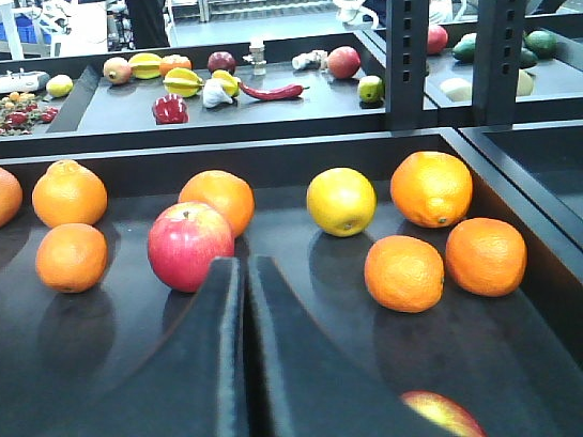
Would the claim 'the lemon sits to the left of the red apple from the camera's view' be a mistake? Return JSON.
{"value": "yes"}
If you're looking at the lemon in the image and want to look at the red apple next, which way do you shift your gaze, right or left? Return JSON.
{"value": "left"}
